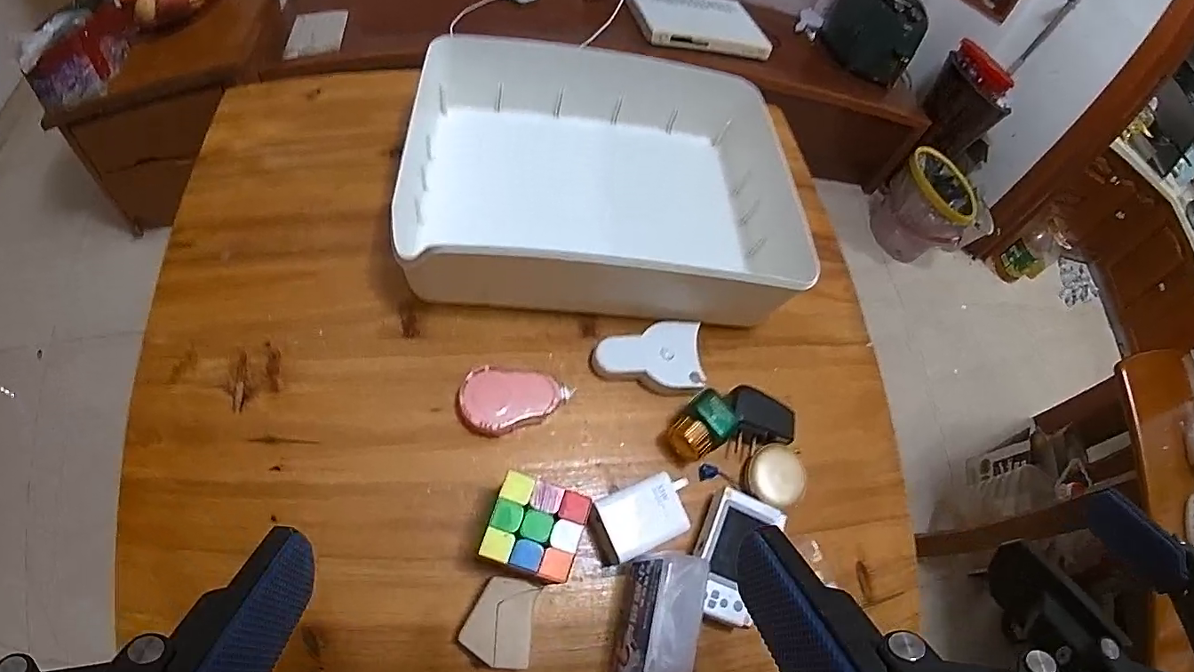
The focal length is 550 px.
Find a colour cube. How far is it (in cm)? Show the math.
Location: (535, 525)
Edges: (520, 571), (551, 484)
Span in the image = √((551 − 520)² + (571 − 484)²) = 92 px
Real span ≈ 5.4 cm
Depth = focal length × real span / span in the image = 550 × 5.4 / 92 = 32.3 cm
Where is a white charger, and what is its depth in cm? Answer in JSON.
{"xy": [639, 517], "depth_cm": 33.8}
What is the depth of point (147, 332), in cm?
37.5
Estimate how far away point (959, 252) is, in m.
1.417
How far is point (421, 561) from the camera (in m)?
0.340
